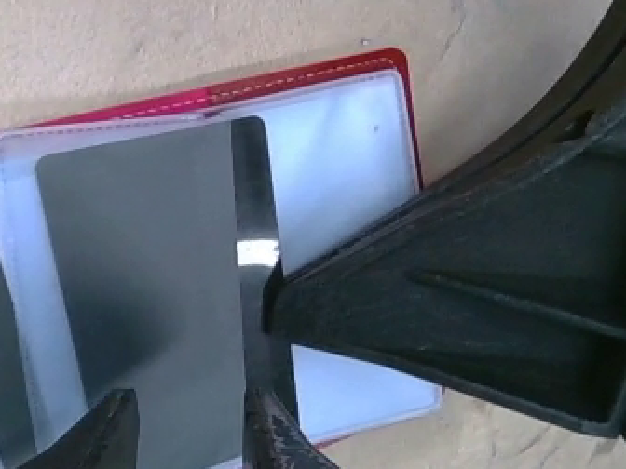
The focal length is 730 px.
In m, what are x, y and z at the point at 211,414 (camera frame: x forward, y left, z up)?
(0.178, 0.025, -0.045)

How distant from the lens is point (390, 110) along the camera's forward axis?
19.5cm

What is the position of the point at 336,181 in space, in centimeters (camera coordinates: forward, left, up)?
(18.7, -0.5, 1.3)

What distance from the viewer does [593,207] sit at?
0.16 metres

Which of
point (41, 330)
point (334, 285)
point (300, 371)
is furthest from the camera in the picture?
point (300, 371)

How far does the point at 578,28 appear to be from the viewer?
242mm

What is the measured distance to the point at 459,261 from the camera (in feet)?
0.55

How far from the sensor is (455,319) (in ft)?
0.56

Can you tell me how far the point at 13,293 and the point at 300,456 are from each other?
0.08 meters

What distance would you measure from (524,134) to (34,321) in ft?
0.38

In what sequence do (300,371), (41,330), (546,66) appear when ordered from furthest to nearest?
(546,66) → (300,371) → (41,330)

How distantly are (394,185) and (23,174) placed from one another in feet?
0.31

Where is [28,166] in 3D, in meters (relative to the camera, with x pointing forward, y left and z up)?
(0.147, 0.060, 0.014)

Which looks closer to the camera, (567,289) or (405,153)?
(567,289)

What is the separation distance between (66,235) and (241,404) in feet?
0.21

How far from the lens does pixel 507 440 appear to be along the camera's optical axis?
0.26 m

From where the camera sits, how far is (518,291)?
16.7 cm

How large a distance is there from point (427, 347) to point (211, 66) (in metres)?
0.09

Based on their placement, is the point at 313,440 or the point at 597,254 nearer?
the point at 597,254

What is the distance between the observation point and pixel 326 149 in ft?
0.61

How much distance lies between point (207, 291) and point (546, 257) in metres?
0.08

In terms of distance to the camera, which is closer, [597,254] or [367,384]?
[597,254]

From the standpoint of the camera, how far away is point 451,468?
0.25m
